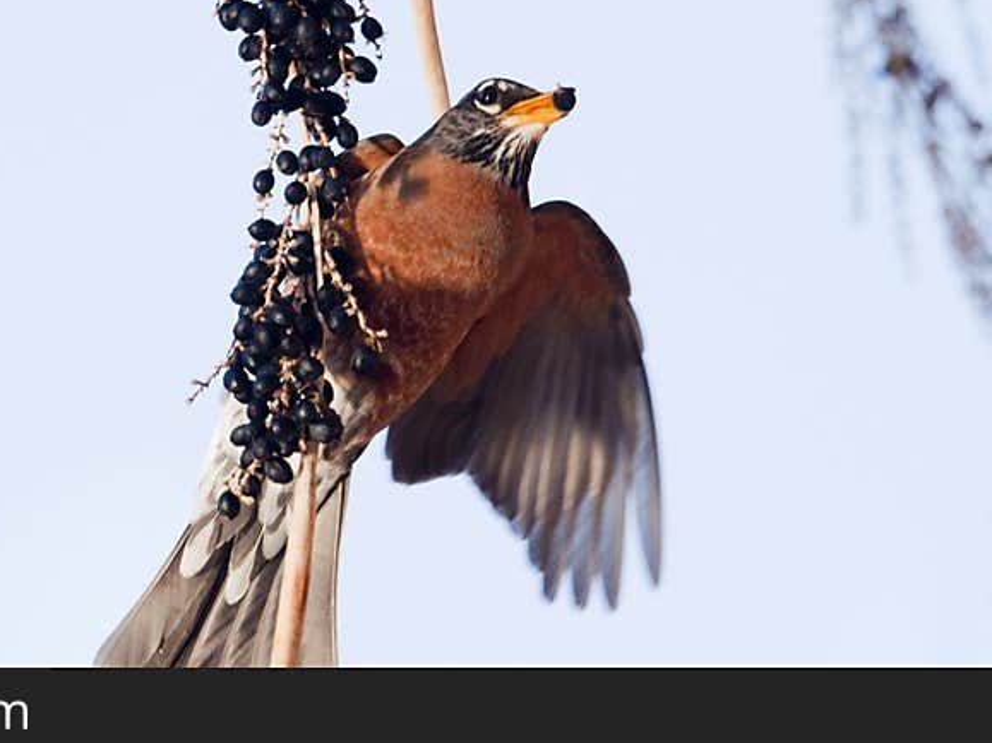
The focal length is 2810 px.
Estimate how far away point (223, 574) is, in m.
1.022
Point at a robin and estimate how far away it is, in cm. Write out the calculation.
Pixel: (442, 387)
Edge pixels: (232, 665), (571, 89)
Span in the image = √((571 − 232)² + (665 − 89)²) = 668 px
Actual span ≈ 24.4 cm
Distance = focal length × actual span ÷ span in the image = 2810 × 24.4 ÷ 668 = 102.6 cm
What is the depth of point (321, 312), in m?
0.798
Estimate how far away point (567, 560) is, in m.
1.036
